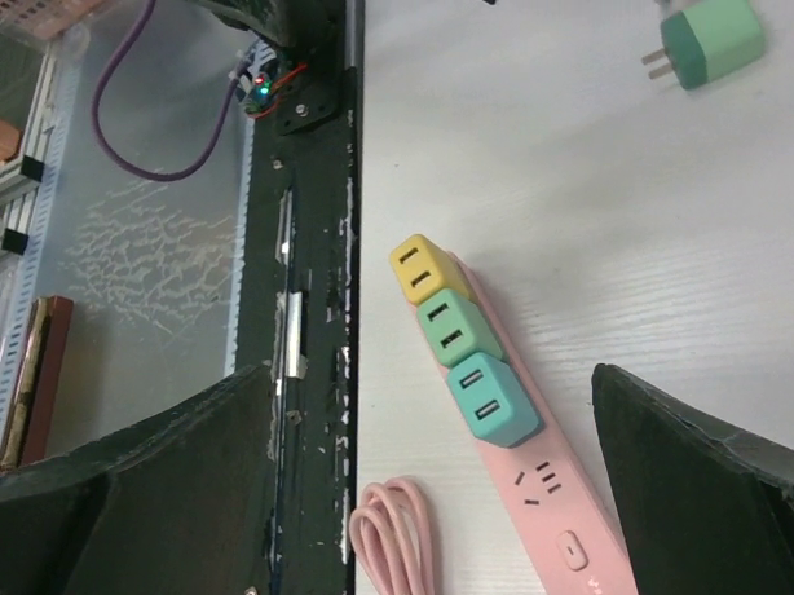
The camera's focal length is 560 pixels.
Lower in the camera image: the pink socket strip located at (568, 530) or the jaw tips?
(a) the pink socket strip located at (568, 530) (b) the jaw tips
(a)
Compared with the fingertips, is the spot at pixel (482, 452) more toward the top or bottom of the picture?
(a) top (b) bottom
(b)
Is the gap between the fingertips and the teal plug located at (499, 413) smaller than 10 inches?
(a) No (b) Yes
(b)
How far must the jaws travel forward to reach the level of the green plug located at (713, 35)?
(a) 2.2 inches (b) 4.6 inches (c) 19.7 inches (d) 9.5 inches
(d)
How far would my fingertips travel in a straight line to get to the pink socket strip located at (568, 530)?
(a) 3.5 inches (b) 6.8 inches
(b)
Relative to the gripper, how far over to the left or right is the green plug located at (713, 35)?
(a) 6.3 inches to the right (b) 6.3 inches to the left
(a)
